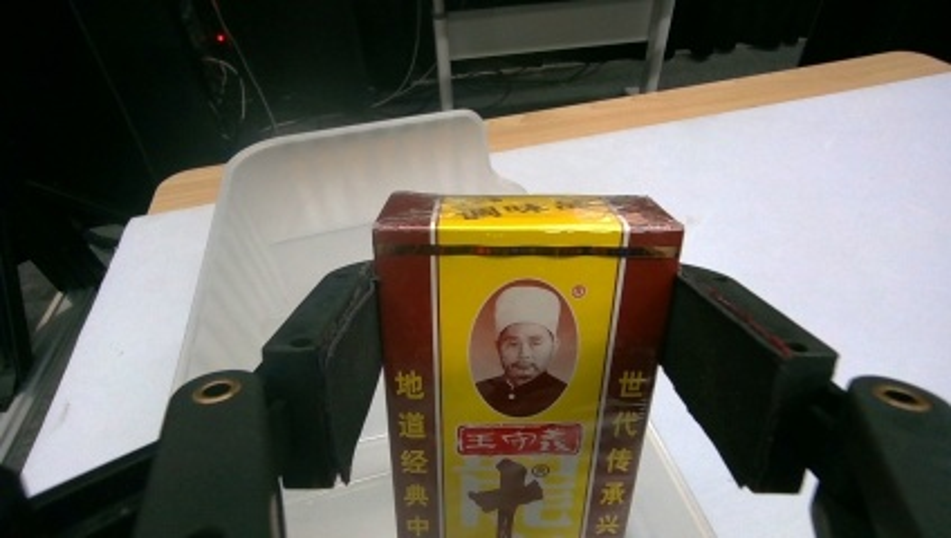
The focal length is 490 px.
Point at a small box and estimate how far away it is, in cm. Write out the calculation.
Pixel: (525, 279)
Edge pixels: (386, 365), (656, 365)
Apparent size = 656 − 386 = 270 px
Physical size ≈ 5.3 cm
Distance from the camera = focal length × physical size / apparent size = 490 × 5.3 / 270 = 9.6 cm
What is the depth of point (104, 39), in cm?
101.4
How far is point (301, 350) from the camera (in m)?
0.07
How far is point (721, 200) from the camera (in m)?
0.33
